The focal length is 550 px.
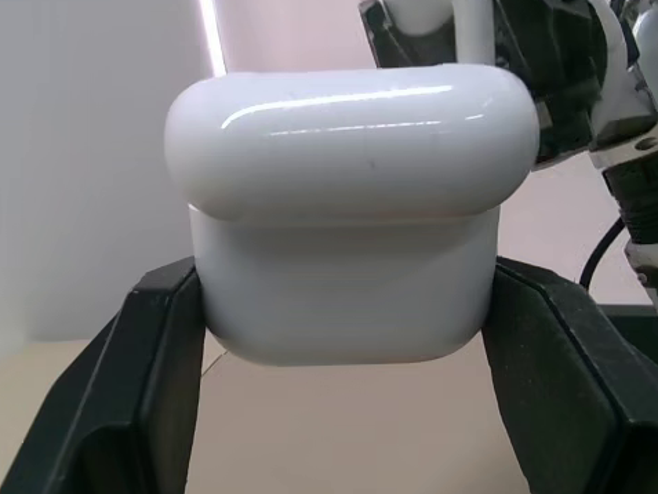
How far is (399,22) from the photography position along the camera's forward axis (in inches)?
5.23

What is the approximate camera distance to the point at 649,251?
10.67 inches

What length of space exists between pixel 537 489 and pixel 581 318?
0.02m

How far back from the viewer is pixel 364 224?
0.08 m

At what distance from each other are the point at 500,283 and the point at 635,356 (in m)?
0.03

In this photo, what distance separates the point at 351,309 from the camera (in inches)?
3.40

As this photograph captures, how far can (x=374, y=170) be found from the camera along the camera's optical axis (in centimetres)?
6.9

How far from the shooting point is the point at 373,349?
8.9cm

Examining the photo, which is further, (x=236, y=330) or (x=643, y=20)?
(x=643, y=20)

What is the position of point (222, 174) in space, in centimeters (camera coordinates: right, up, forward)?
(-1.3, 0.9, 6.8)

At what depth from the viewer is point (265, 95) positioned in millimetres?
69

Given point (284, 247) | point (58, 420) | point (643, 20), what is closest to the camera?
point (58, 420)

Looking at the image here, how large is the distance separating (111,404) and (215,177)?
0.03 m

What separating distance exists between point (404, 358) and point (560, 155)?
0.238ft

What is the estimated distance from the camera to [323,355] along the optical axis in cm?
9.0

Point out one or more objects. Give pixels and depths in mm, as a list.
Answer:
- case [351,210]: 72 mm

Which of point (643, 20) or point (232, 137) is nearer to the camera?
point (232, 137)

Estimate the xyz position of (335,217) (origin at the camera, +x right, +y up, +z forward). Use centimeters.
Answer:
(0.1, 0.4, 7.3)
